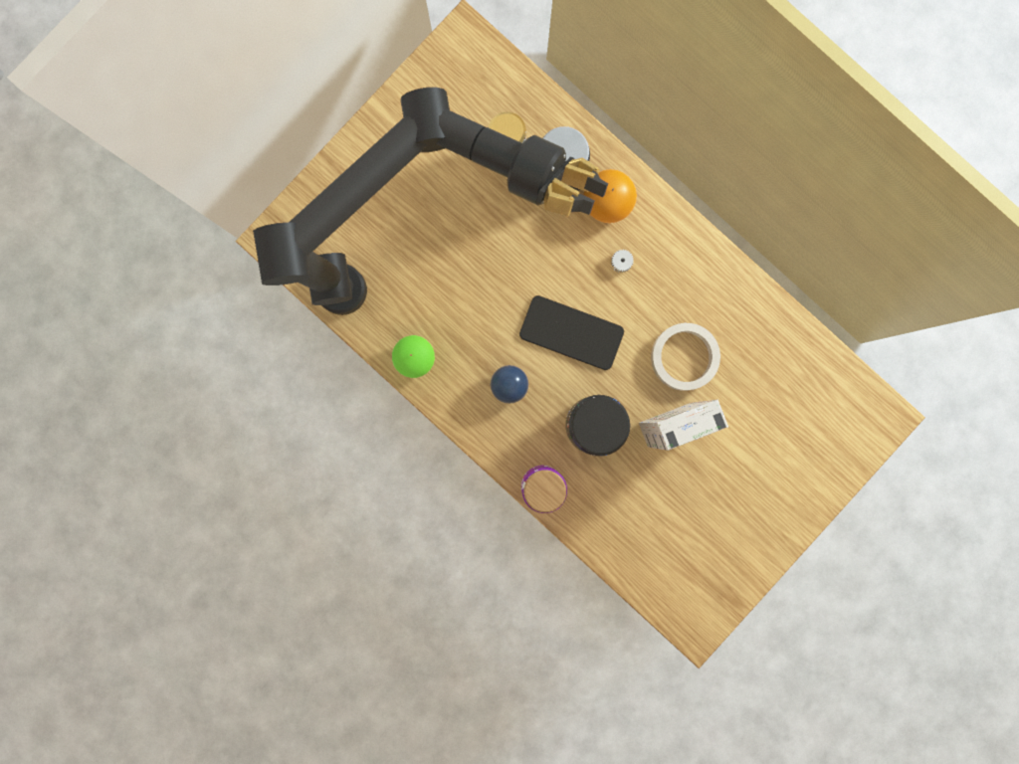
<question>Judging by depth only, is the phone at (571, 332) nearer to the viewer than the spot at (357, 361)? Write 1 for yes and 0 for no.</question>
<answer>1</answer>
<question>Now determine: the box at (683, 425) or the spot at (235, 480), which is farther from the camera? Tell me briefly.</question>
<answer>That's the spot at (235, 480).</answer>
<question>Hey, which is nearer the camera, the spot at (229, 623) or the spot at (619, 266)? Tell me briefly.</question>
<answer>The spot at (619, 266) is nearer the lens.</answer>
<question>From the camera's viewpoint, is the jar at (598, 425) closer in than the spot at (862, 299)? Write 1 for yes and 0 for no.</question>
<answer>1</answer>
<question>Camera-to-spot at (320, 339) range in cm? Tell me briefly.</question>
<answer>224 cm, roughly.</answer>
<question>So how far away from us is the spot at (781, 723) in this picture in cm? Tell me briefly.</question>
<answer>About 221 cm from the camera.</answer>
